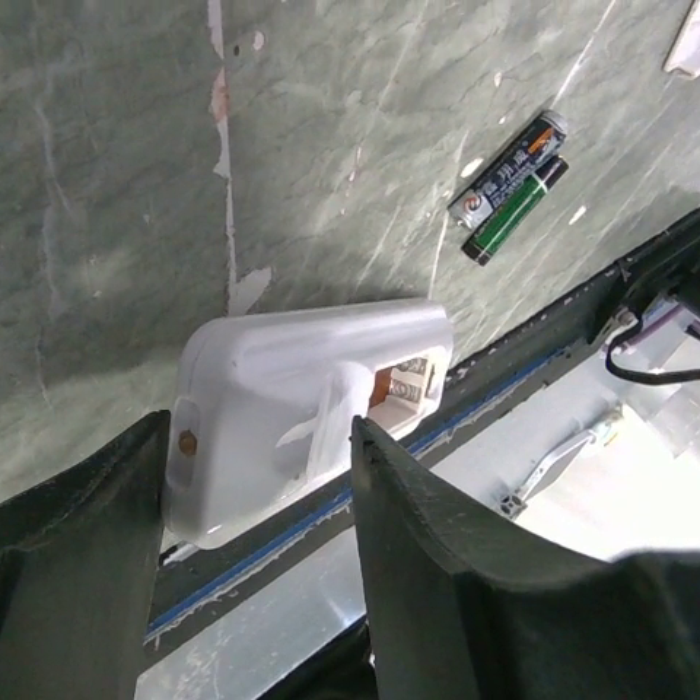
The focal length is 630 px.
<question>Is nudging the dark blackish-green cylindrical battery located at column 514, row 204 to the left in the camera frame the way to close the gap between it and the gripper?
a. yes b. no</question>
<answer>a.</answer>
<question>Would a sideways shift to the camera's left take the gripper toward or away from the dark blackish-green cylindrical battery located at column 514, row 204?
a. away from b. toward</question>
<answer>a.</answer>
